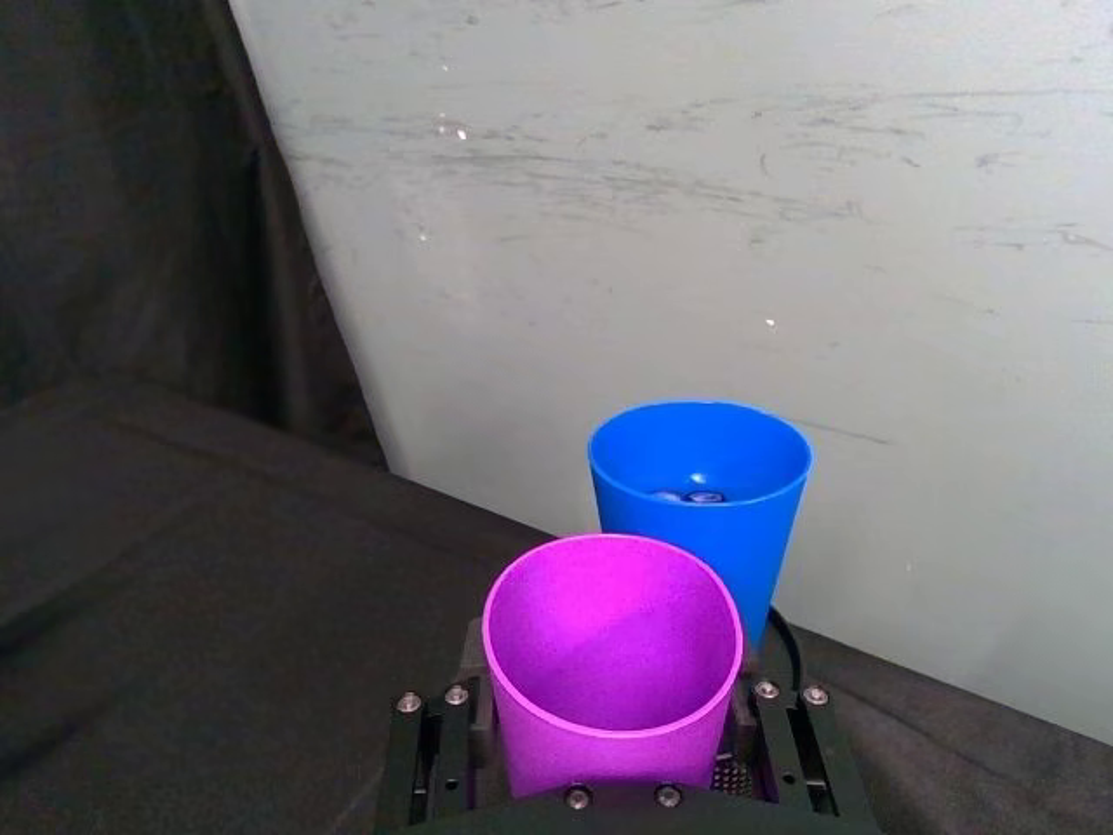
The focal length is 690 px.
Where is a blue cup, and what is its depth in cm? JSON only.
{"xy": [701, 477], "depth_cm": 24.5}
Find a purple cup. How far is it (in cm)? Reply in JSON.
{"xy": [613, 634], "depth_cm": 16.3}
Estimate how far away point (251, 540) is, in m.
0.46
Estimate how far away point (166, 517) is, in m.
0.49
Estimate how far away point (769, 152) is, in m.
0.51
